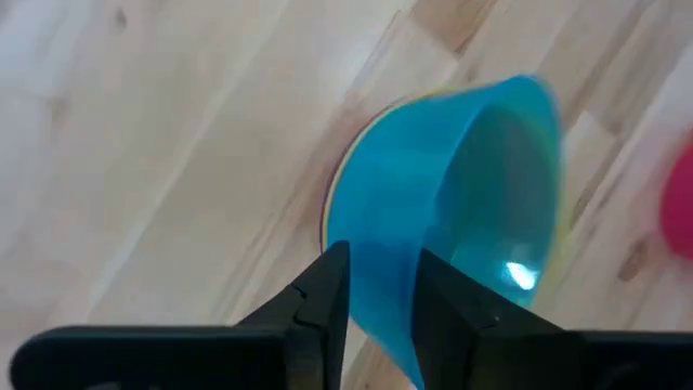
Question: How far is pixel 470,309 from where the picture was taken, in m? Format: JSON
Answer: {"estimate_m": 0.064}

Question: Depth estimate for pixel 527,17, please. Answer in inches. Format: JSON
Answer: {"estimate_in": 7.9}

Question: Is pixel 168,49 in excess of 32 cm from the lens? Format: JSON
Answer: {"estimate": false}

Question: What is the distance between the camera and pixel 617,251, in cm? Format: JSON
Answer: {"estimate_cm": 24.6}

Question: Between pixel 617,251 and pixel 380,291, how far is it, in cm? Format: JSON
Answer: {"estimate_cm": 23.3}

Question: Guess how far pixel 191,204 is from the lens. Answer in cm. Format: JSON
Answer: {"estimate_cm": 17.2}

